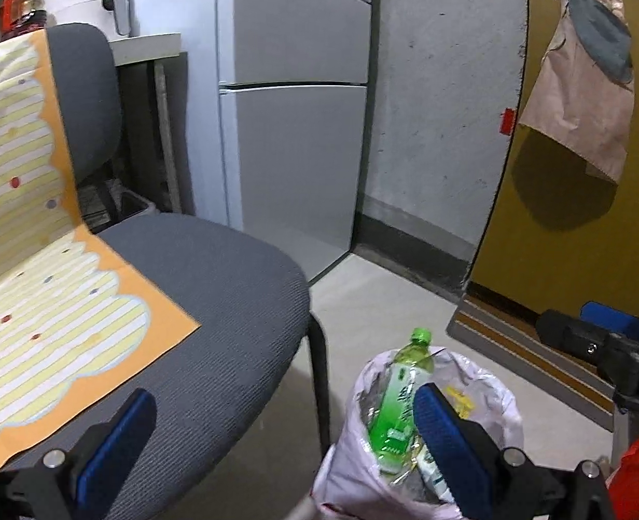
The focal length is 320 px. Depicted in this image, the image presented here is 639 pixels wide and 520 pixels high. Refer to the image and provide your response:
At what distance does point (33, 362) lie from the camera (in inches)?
7.08

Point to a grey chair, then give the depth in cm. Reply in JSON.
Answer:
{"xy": [213, 285], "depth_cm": 27.4}

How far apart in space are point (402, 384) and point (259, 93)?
1.808 ft

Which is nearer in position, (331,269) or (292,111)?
(292,111)

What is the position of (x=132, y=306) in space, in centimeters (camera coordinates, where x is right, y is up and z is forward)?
(-16.6, -3.7, 24.7)

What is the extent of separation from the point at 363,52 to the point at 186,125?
0.526 metres

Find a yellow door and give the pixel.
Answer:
(571, 243)

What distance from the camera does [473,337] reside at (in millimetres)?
886

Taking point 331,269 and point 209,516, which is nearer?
point 209,516

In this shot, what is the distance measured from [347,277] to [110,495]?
103.1 centimetres

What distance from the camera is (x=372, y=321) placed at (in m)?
0.916

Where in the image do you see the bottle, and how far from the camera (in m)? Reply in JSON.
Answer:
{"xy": [394, 405], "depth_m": 0.383}

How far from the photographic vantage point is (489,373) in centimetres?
44.5

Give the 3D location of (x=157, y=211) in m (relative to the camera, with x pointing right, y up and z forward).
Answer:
(-0.367, 0.122, 0.665)

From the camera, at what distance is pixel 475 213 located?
0.923 metres

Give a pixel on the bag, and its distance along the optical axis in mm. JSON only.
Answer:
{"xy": [337, 478], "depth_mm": 348}

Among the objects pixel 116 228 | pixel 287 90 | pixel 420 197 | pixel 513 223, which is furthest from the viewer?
pixel 420 197

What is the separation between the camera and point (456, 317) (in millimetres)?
954

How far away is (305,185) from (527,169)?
60.5 centimetres

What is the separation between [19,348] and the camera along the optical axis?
0.190 metres

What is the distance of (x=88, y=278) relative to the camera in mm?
284
